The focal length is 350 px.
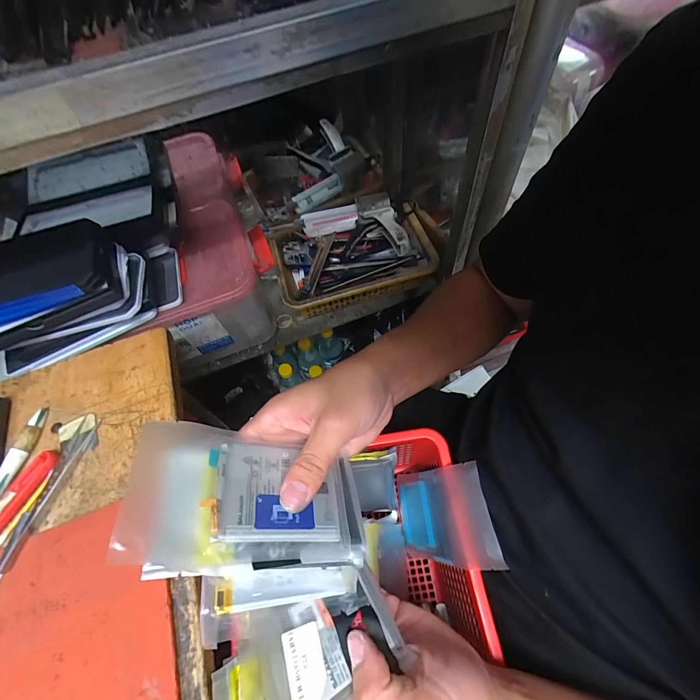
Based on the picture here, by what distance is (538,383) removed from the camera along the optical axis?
0.282m

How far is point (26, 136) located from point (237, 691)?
15.54 inches

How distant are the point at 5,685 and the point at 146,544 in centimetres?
20.8

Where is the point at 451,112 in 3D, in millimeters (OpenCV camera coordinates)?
(174, -409, 602)

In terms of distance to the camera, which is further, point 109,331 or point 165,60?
point 109,331

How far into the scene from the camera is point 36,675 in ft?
0.813

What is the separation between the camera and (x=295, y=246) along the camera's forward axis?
608 millimetres

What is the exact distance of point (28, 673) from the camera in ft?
0.815

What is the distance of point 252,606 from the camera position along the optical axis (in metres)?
0.207

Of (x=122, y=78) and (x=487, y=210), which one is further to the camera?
(x=487, y=210)

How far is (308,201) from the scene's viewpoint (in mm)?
603

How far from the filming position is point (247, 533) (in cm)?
20.7

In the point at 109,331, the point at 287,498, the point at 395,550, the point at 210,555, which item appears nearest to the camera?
the point at 210,555

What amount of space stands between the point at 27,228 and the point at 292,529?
520 millimetres

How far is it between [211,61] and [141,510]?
10.24 inches

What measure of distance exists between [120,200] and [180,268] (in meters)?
0.113

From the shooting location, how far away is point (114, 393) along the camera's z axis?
0.360 metres

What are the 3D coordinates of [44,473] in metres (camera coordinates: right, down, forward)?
(-0.276, 0.112, 0.316)

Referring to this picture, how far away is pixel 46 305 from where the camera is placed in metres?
0.349

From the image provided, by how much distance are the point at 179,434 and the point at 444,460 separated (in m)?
0.228

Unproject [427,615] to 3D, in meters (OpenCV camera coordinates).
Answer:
(0.058, 0.200, 0.263)

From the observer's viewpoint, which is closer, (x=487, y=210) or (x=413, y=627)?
(x=413, y=627)

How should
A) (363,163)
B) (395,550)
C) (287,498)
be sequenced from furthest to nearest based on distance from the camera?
1. (363,163)
2. (395,550)
3. (287,498)
